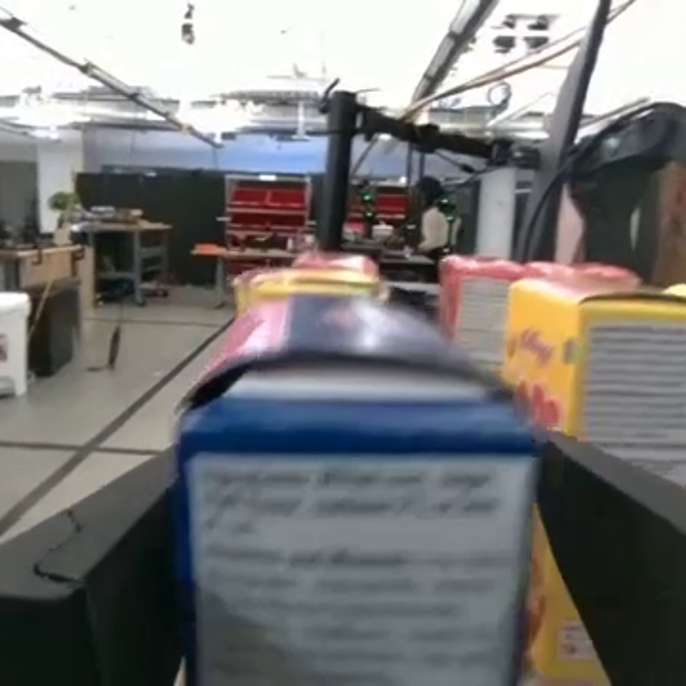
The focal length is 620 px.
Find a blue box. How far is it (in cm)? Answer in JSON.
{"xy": [359, 464], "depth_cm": 7.6}
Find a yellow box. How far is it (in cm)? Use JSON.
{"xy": [612, 351], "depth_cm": 17.7}
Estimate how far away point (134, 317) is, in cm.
581.3
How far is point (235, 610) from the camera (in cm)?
7.9
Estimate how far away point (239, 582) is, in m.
0.078
